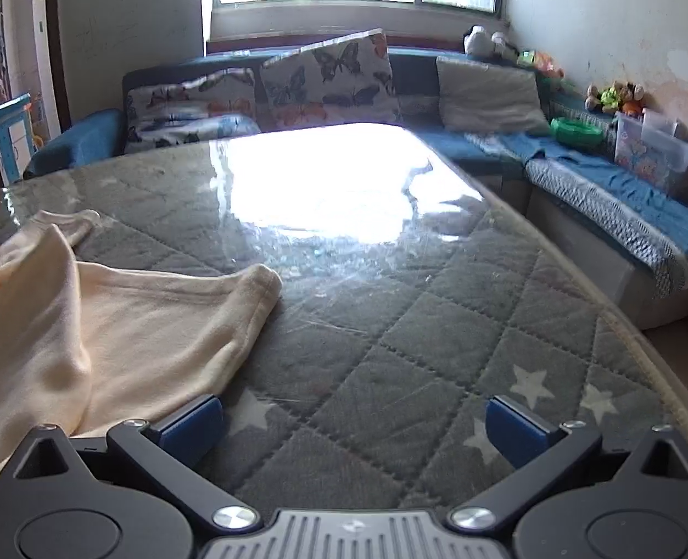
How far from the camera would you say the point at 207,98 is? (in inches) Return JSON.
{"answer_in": 66.2}
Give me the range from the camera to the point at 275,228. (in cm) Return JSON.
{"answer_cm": 30.0}
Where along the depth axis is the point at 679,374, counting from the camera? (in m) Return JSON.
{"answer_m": 1.004}
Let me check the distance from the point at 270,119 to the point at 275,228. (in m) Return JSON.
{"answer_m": 1.684}
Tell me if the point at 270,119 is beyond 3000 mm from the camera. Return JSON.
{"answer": false}
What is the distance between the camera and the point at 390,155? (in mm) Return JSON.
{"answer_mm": 444}
